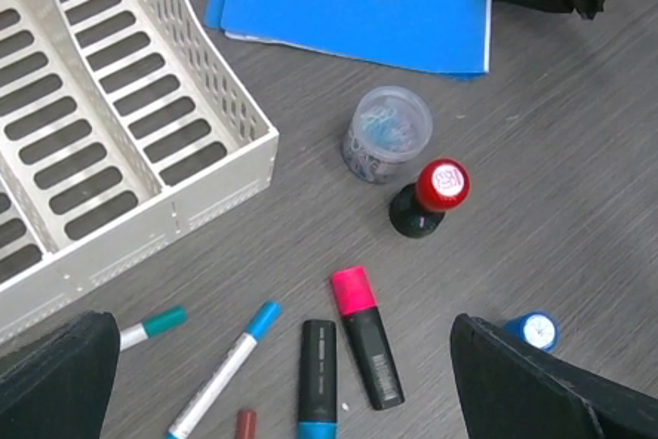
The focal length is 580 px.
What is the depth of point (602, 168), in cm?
50.9
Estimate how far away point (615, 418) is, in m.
0.078
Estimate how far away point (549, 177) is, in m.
0.499
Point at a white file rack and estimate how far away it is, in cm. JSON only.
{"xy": [36, 117], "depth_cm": 45.2}
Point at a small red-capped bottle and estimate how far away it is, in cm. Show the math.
Position in the image: (421, 205)
Opposite edges: (415, 184), (445, 213)
Size in pixels = sqrt((445 - 415)**2 + (213 - 184)**2) = 42 px
True size ~ 2.9 cm
Distance from the camera = focal length * true size / size in pixels = 580 * 2.9 / 42 = 40.0 cm
